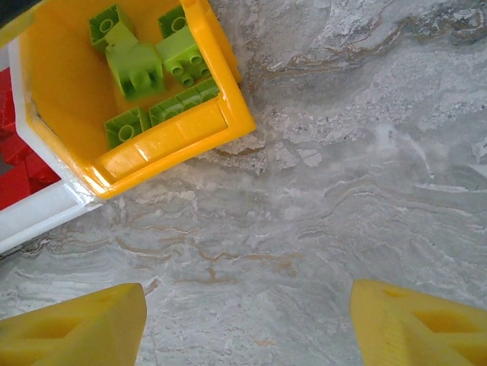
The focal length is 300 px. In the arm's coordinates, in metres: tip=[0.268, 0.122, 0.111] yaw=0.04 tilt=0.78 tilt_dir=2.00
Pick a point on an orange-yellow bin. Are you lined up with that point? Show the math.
Orange-yellow bin: at (175, 133)
Spot straight below the gripper: (303, 279)
Gap right in the image ≈ -0.067 m
Gap up in the image ≈ 0.089 m
Image right, in the arm's axes = (cos(yaw), sin(yaw)) = (cos(0.04), sin(0.04)) = (0.999, 0.040)
Image up, in the arm's axes = (-sin(yaw), cos(yaw)) = (-0.040, 0.999)
Move = gap right × image right + gap up × image up = -0.067 × (0.999, 0.040) + 0.089 × (-0.040, 0.999) = (-0.070, 0.086) m
Target = tip + move = (0.268, 0.122) + (-0.070, 0.086) = (0.198, 0.208) m
Distance to move = √((-0.070)² + 0.086²) = 0.111 m
Lined up (within 0.02 m)? 0.111 ≥ 0.02, so no
